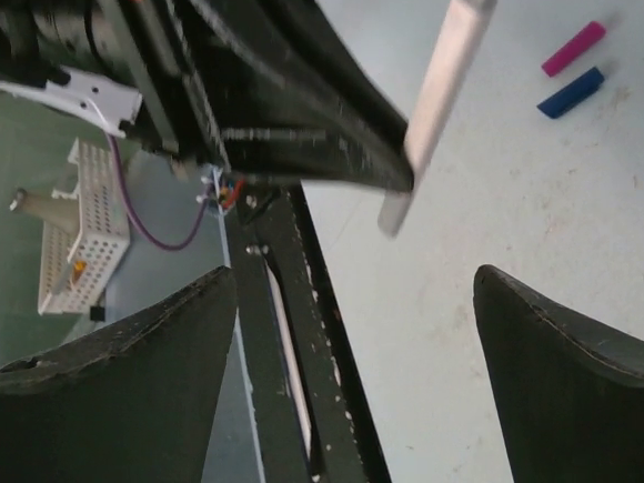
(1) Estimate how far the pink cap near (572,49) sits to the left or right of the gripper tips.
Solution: 14.1cm to the right
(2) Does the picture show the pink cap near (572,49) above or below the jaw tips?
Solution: above
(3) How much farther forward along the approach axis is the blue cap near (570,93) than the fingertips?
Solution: approx. 17.0cm
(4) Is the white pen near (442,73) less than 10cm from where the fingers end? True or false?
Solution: true
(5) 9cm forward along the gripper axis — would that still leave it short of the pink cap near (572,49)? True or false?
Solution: true
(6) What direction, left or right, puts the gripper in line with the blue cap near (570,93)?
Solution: right
